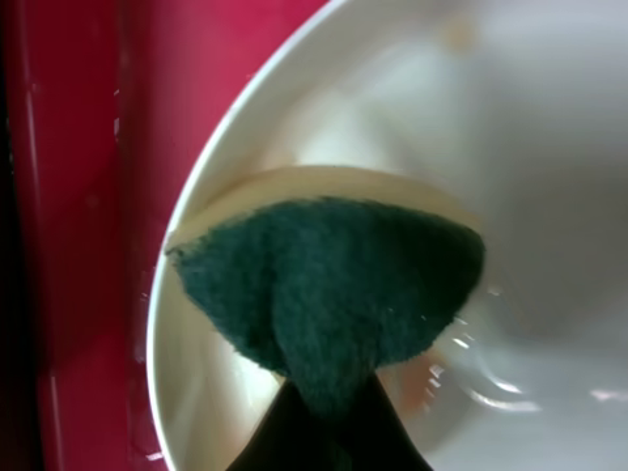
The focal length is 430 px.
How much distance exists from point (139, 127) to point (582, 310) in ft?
0.370

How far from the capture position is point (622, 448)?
0.117 metres

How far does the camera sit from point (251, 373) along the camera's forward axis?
10.4 centimetres

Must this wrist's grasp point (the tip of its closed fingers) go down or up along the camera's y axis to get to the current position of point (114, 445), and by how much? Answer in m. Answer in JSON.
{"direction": "down", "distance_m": 0.018}

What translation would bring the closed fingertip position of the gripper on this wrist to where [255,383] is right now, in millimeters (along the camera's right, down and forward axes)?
(-18, 3, 10)

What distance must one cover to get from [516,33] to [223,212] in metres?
0.069

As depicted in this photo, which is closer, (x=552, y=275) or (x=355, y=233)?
(x=355, y=233)

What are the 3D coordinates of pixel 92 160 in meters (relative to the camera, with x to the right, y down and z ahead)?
(-0.044, -0.015, 0.087)

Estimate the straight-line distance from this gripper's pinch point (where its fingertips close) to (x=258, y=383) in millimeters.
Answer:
20

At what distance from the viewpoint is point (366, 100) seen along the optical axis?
0.087 metres

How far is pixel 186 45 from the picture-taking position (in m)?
0.087

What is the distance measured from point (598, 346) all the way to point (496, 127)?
65 millimetres

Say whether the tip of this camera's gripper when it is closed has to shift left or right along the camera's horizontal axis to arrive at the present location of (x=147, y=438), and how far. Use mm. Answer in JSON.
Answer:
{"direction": "left", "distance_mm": 46}

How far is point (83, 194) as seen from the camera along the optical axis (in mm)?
87

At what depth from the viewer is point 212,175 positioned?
8.3cm

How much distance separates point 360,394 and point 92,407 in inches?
2.58

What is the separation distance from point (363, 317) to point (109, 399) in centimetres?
6.9

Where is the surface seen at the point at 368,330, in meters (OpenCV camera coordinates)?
(0.010, 0.017, 0.074)

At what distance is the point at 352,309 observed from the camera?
7.3cm

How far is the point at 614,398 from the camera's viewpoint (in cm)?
11.1

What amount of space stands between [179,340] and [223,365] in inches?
0.52

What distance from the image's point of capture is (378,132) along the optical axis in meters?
0.089

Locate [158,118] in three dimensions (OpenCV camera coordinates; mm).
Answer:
(-32, -24, 90)

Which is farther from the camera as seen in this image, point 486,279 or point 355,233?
point 486,279
